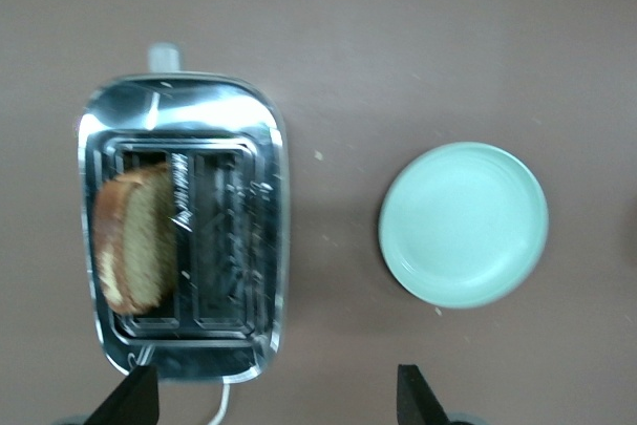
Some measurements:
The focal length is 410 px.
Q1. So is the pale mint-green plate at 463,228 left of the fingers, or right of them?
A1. Right.

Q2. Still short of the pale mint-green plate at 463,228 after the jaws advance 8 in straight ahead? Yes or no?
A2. Yes.

